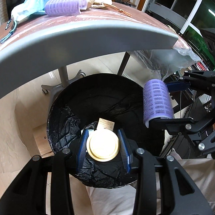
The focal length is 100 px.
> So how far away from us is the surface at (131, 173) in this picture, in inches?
2.4 in
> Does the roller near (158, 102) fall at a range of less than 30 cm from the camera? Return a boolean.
True
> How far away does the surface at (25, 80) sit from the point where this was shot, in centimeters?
6.2 cm
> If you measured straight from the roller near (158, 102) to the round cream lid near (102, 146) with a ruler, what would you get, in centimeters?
10.2 cm
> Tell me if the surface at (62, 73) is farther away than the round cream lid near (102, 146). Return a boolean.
True
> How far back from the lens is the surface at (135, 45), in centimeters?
10.1 cm
